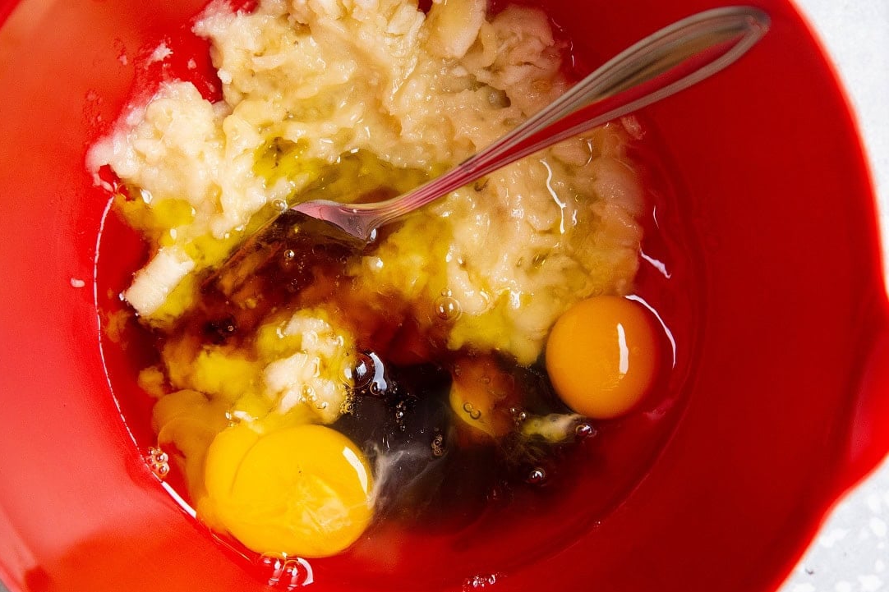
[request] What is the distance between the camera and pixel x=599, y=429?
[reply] 28.6 cm
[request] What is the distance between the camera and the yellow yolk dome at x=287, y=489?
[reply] 26.9 cm
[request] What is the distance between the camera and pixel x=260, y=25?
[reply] 27.8 cm
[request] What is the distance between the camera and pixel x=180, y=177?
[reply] 27.9 cm
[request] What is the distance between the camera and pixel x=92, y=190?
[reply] 28.2 cm
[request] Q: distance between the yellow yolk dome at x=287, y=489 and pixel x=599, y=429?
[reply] 8.9 cm
